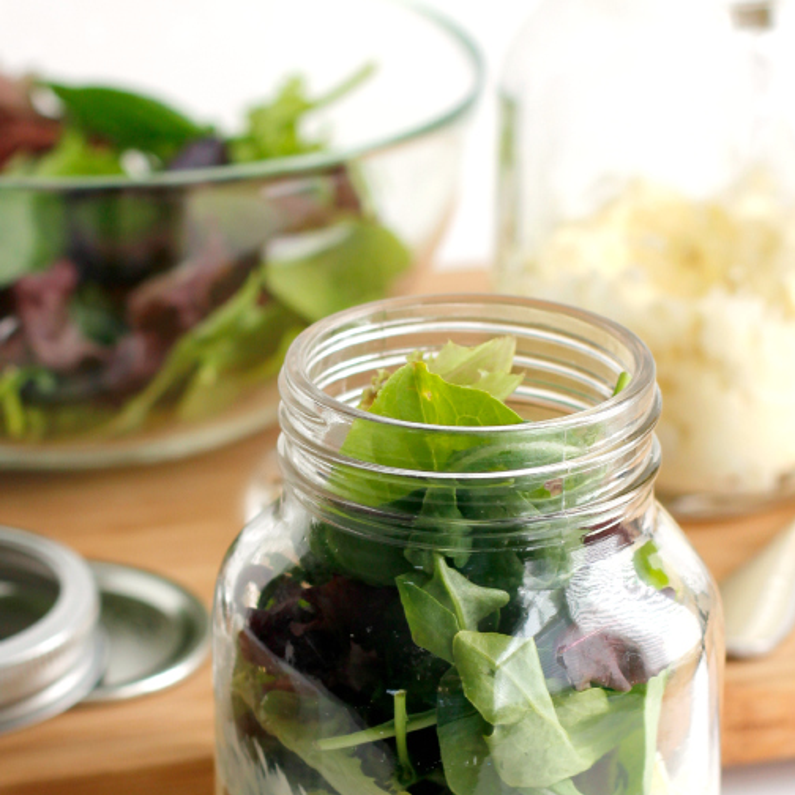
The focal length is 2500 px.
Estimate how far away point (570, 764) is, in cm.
43.8
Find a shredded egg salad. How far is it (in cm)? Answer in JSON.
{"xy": [727, 322], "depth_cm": 61.0}
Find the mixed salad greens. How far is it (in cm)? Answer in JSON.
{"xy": [455, 655], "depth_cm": 43.5}
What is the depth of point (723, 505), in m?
0.643
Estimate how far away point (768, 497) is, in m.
0.647
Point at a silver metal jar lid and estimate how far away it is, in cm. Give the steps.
Pixel: (147, 631)
Edges: (142, 570), (152, 691)
Apparent size = √((152 − 142)² + (691 − 570)²) = 121 px
Physical size ≈ 2.9 cm
Distance from the camera = focal length × physical size ÷ apparent size = 2500 × 2.9 ÷ 121 = 59.9 cm
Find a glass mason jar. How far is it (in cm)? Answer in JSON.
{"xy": [467, 732], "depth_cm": 43.7}
